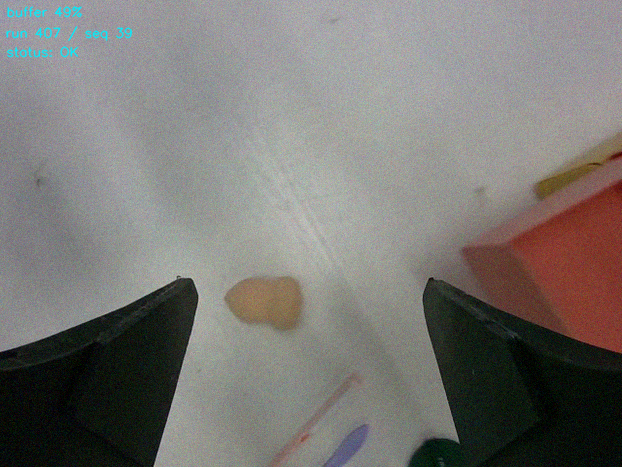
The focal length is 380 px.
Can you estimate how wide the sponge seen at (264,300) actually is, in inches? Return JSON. {"estimate_in": 1.3}
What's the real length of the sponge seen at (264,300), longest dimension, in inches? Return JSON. {"estimate_in": 2.1}
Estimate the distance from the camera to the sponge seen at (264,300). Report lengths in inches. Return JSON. {"estimate_in": 10.5}
